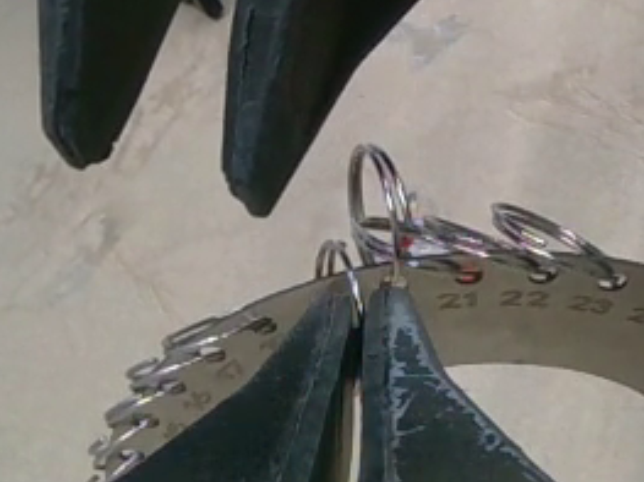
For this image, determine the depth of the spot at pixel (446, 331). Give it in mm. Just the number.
170
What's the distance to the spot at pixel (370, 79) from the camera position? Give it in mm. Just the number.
432
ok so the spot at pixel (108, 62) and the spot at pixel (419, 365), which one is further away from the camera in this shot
spot at pixel (108, 62)
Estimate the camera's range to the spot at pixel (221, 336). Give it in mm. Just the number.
179
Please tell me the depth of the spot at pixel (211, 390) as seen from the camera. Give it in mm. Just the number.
182
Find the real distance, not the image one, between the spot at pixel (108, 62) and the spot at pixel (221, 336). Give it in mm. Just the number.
51
